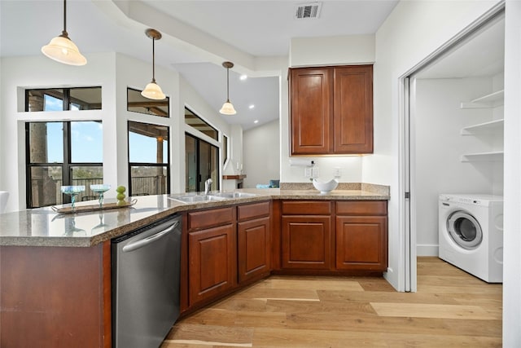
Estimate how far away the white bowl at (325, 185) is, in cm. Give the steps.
Opposite edges: (312, 183), (338, 183)
Actual size ≈ 30.6 cm
Size in the image = 338 - 312 = 26 px
Focal length ≈ 250 px
Distance from the camera = focal length · actual size / size in the image = 250 · 30.6 / 26 = 294.2 cm
